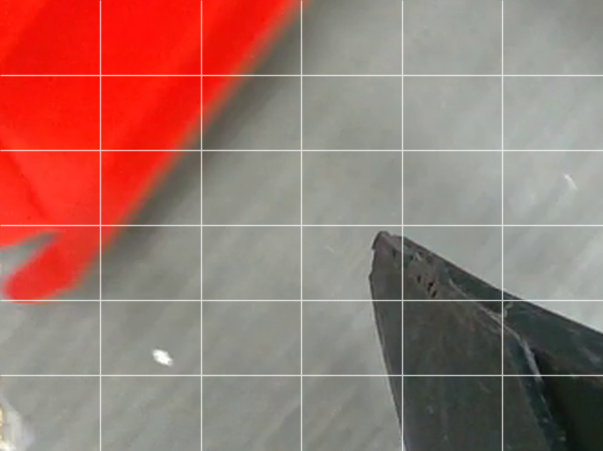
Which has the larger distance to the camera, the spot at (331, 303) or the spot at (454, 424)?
the spot at (331, 303)
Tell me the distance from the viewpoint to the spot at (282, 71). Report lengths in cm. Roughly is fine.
roughly 23 centimetres
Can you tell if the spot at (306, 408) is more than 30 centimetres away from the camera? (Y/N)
N
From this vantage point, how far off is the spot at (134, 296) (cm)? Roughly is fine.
roughly 23 centimetres
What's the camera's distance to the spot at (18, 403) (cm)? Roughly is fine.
roughly 24 centimetres
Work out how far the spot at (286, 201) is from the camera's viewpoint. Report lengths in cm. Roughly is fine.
roughly 23 centimetres
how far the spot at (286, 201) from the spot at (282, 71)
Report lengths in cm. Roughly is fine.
roughly 4 centimetres
